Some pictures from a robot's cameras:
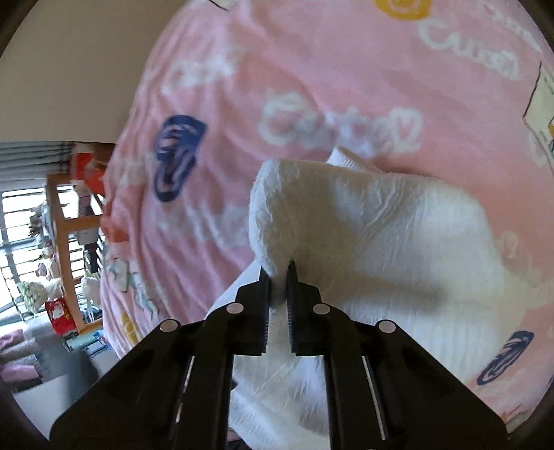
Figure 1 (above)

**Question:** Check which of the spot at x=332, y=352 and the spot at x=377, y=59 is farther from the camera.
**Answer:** the spot at x=377, y=59

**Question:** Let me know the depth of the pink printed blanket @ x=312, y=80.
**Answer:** about 19cm

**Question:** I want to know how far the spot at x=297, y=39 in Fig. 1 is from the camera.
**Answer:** about 18cm

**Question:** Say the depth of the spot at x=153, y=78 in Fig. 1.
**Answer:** about 27cm

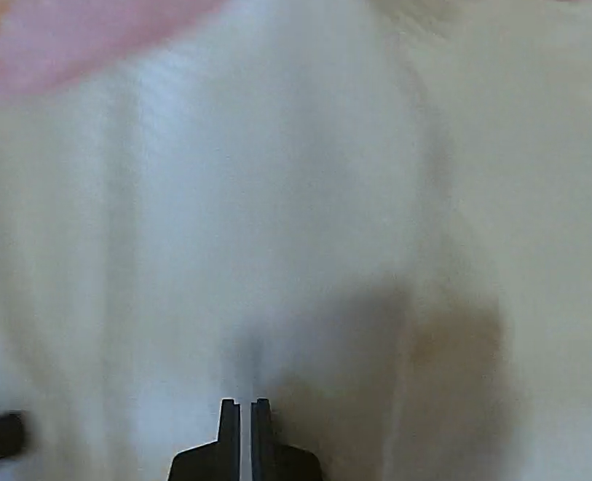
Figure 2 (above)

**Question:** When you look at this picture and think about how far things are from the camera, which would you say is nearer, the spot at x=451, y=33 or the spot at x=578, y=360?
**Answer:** the spot at x=578, y=360

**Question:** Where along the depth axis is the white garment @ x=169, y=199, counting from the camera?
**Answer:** about 19cm

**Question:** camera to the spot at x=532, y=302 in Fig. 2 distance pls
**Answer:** about 14cm

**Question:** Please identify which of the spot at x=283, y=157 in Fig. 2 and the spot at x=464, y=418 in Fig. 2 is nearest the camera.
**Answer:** the spot at x=464, y=418 in Fig. 2

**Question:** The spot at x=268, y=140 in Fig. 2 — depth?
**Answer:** about 19cm

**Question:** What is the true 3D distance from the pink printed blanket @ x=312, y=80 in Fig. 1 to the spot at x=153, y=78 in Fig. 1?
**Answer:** about 29cm

